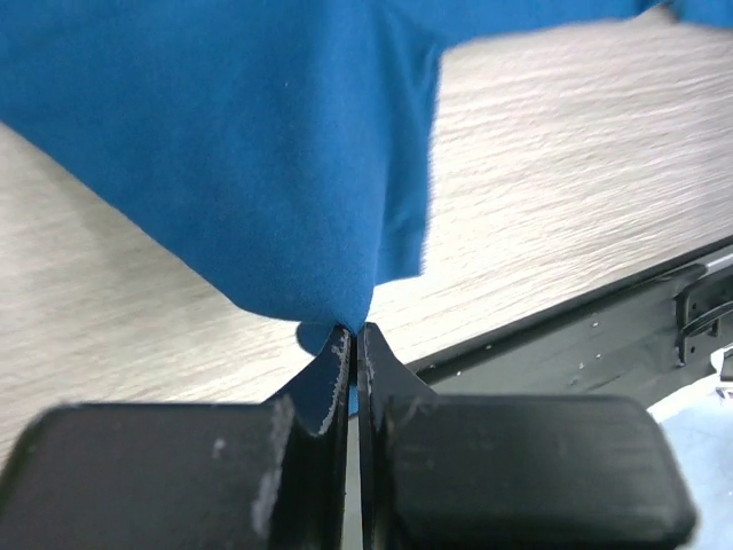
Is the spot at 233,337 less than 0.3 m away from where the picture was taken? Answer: Yes
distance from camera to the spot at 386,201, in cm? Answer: 23.9 cm
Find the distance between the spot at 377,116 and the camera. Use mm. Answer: 227 mm
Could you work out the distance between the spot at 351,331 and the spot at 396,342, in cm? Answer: 13.1 cm
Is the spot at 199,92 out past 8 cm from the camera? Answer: Yes
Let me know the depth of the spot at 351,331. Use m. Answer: 0.135 m
